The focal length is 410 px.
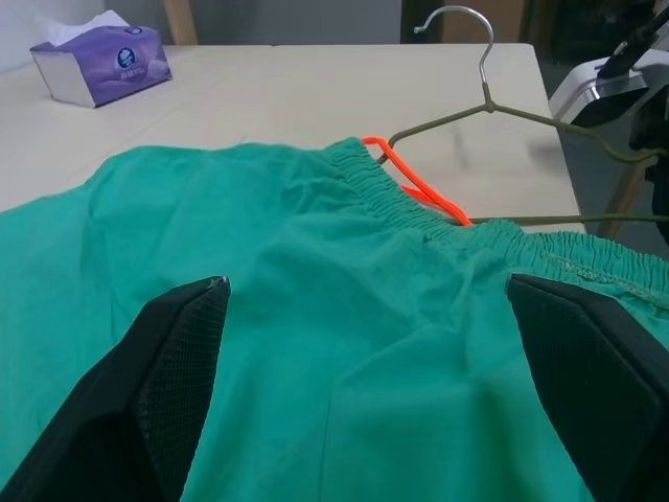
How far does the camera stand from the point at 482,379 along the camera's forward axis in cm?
12.4

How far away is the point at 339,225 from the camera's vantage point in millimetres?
195

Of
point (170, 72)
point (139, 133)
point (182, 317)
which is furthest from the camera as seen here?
point (170, 72)

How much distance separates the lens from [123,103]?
0.494 meters

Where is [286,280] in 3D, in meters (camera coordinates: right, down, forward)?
(-0.018, 0.011, 0.168)

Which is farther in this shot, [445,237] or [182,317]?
[445,237]

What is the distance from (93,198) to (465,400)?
0.225 metres

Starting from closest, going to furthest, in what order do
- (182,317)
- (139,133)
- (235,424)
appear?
1. (182,317)
2. (235,424)
3. (139,133)

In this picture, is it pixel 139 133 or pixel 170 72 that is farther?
pixel 170 72

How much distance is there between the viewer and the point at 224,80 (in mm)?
535

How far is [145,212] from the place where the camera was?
223 millimetres

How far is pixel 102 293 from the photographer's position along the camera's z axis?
0.619 ft

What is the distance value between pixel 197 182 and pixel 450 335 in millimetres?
163

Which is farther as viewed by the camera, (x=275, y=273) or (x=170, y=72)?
(x=170, y=72)

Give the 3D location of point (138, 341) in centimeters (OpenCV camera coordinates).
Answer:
(-3.2, 1.5, 6.8)

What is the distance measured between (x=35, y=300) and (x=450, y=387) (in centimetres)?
18.3

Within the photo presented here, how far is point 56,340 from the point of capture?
0.552 ft

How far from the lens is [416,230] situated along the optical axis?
0.187 m

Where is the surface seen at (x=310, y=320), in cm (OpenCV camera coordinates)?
(-0.8, 2.6, 15.9)

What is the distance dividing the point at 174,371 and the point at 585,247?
0.649 feet

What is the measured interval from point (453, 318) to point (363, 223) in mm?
68

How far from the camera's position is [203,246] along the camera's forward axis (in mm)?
200

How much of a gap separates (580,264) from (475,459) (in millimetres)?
122
